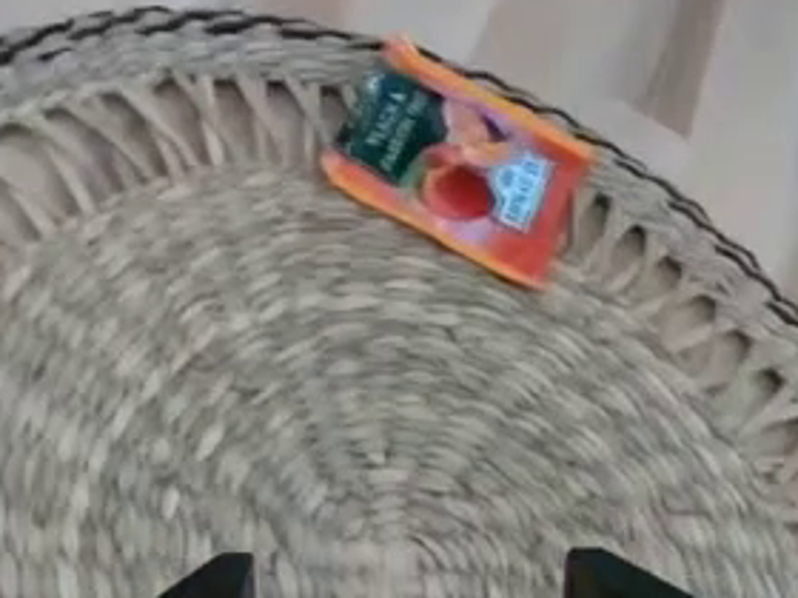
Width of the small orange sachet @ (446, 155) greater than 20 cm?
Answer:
Nope.
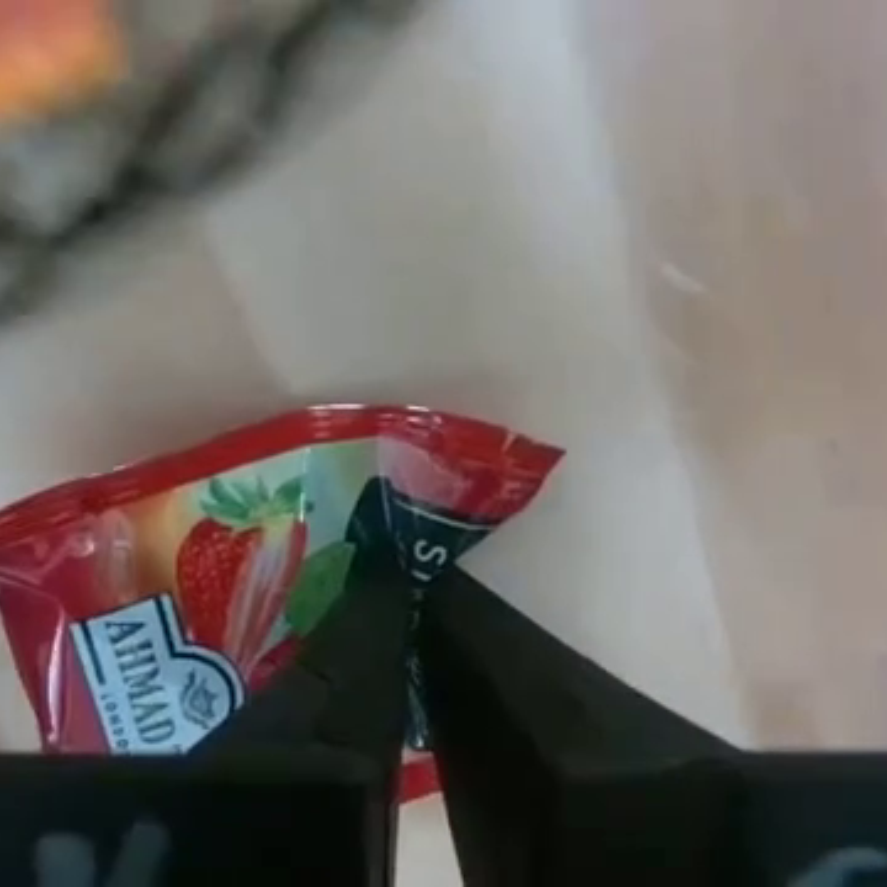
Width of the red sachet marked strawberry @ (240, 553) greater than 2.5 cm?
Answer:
Nope.
